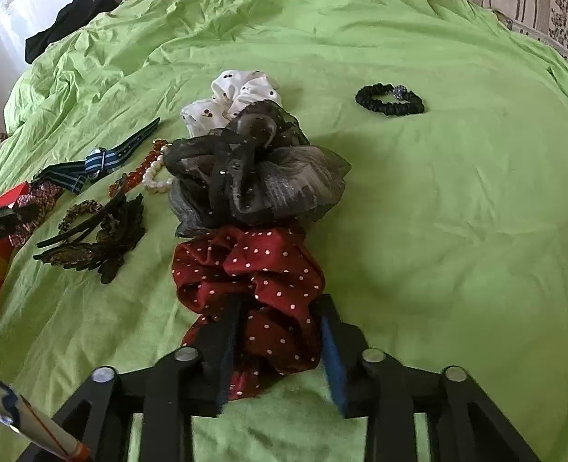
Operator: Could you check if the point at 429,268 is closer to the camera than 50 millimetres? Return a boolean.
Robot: False
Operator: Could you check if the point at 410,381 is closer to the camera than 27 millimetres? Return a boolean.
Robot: False
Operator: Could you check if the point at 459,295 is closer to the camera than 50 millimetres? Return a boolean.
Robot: False
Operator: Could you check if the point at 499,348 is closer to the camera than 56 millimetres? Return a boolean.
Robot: False
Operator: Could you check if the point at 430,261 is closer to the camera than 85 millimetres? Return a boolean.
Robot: False
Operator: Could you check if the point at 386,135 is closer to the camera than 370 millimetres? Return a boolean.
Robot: True
